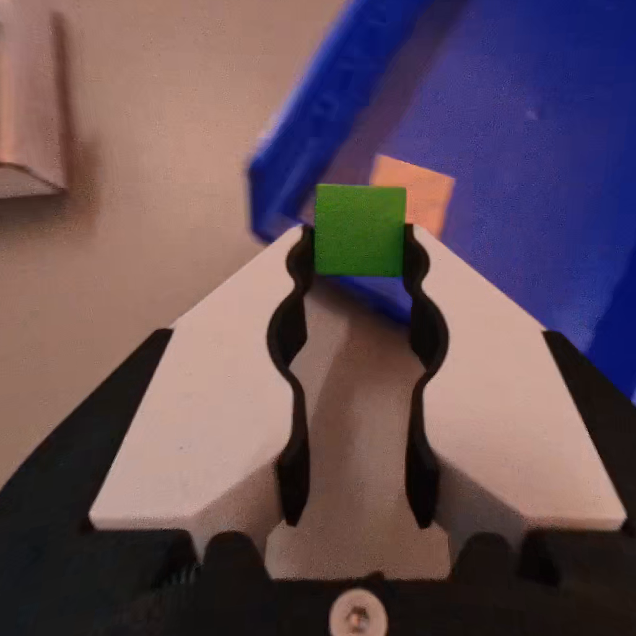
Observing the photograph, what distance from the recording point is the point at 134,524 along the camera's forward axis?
0.220ft

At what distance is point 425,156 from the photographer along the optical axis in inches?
10.85

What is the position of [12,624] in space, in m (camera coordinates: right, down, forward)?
(-0.031, 0.032, 0.059)

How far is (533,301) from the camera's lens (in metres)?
0.278

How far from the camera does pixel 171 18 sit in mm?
272

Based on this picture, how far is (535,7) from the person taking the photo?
0.911 feet

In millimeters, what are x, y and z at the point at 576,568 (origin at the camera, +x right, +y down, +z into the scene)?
(31, 28, 58)

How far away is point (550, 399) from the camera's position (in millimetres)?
77

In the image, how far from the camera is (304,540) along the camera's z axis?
0.275 meters

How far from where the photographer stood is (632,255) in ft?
0.914

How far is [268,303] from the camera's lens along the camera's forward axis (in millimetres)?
101
